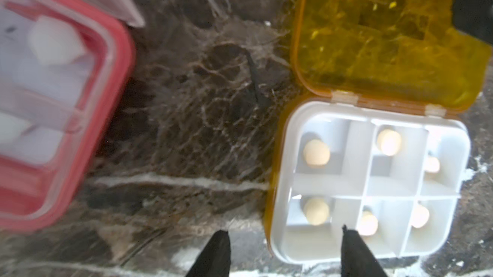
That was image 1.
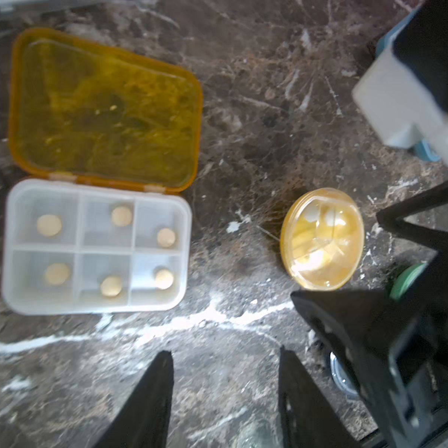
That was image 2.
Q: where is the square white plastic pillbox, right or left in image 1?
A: right
